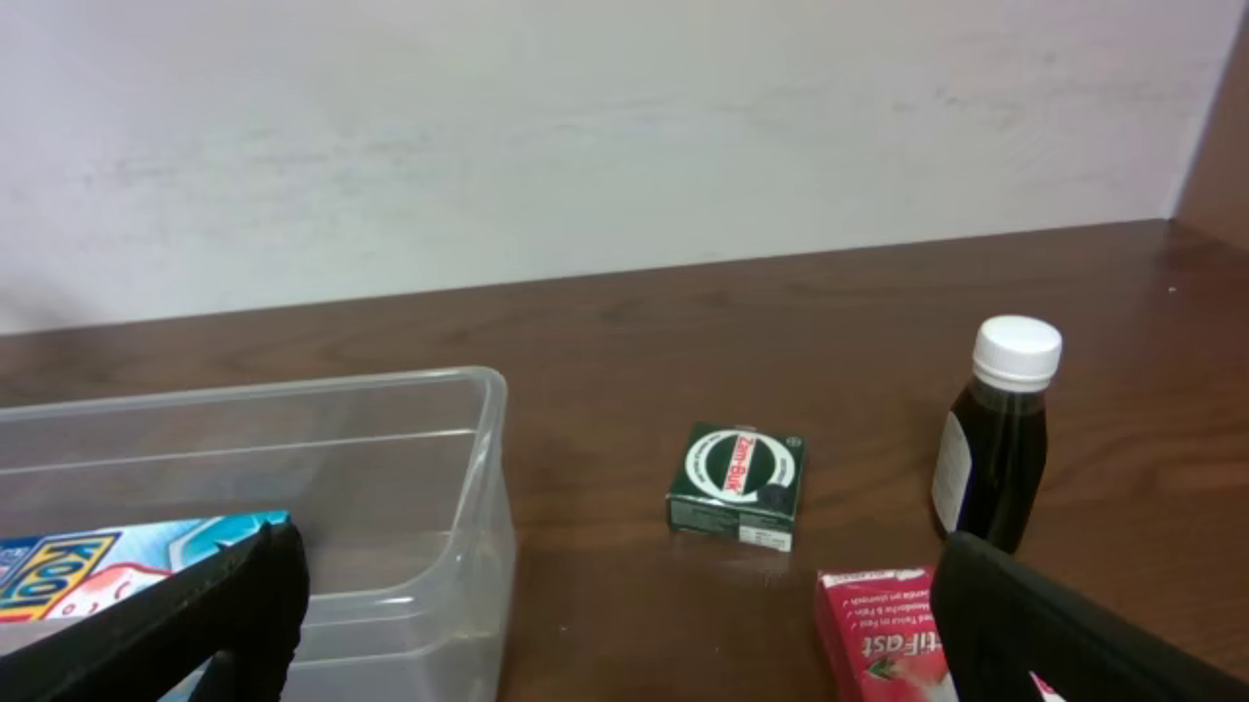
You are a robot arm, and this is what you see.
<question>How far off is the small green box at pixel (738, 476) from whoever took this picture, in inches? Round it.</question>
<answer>13 in</answer>
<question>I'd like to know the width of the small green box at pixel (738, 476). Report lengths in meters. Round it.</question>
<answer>0.06 m</answer>
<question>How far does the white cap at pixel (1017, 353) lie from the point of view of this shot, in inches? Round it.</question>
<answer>10 in</answer>
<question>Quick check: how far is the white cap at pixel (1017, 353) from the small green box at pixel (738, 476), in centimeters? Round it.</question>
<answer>14 cm</answer>
